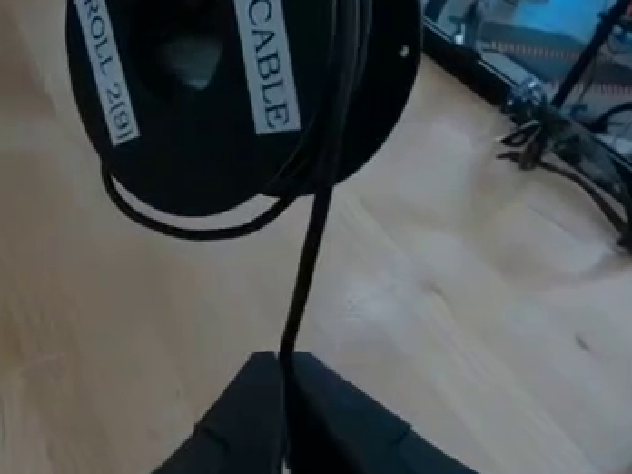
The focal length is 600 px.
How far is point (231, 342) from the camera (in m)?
0.200
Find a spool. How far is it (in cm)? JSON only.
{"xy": [240, 62], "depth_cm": 10.3}
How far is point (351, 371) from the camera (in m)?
0.205
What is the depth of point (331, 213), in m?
0.278
